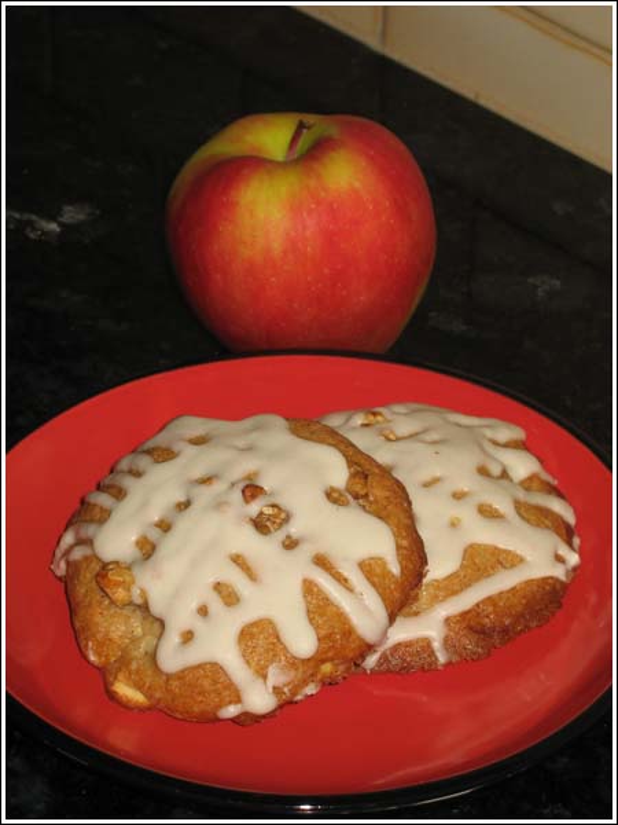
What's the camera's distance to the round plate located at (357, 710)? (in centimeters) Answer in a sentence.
The range from the camera to the round plate located at (357, 710) is 56.5 centimeters.
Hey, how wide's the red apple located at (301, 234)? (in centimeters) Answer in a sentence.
A gripper closing on the red apple located at (301, 234) needs an opening of about 8.2 centimeters.
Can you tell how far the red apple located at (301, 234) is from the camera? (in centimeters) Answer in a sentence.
The red apple located at (301, 234) has a depth from the camera of 65.1 centimeters.
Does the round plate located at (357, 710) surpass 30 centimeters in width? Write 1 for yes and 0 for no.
0
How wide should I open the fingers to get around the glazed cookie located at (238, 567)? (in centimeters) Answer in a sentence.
In reality, the glazed cookie located at (238, 567) is 9.0 centimeters wide.
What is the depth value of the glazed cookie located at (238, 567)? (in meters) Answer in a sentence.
The estimated depth of the glazed cookie located at (238, 567) from the camera is 0.550 meters.
